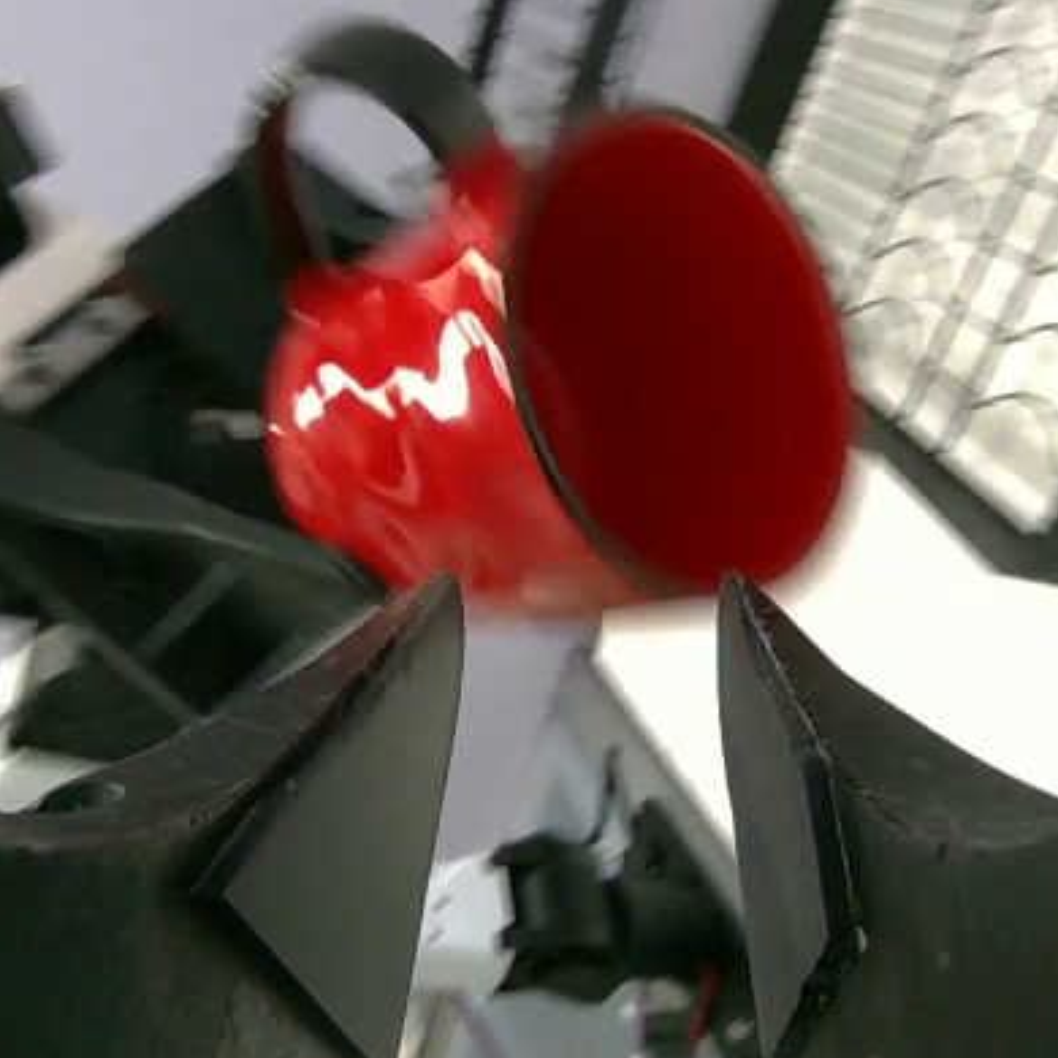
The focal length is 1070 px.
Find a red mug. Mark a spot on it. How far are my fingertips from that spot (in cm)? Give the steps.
Where the fingertips would meet: at (585, 601), depth ≈ 14.9 cm
Red mug: at (568, 400), depth ≈ 22.9 cm
Ahead = object depth - fingertip depth = 22.9 - 14.9 = 8.0 cm
Right of the fingertips ≈ -0.7 cm
Down from the fingertips ≈ -3.3 cm
Total distance = sqrt(ahead^2 + right^2 + down^2) = sqrt(8.0^2 + (-0.7)^2 + (-3.3)^2) = 8.7 cm
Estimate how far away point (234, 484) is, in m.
0.269
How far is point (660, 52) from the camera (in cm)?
68.9
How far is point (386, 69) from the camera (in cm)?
16.5
